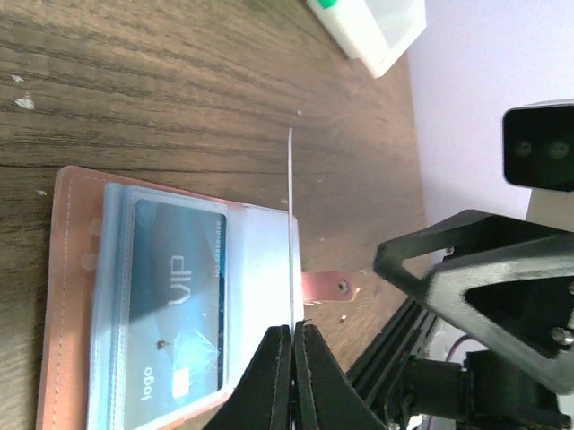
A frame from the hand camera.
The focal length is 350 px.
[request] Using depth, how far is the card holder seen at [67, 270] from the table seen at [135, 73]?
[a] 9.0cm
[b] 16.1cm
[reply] [a]
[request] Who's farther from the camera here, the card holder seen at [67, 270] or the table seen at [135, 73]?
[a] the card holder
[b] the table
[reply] [b]
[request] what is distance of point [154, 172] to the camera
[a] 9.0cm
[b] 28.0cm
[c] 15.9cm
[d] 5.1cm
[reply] [c]
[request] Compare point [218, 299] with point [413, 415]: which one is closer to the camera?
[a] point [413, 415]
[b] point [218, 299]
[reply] [b]
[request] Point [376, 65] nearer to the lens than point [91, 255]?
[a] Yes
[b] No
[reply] [b]
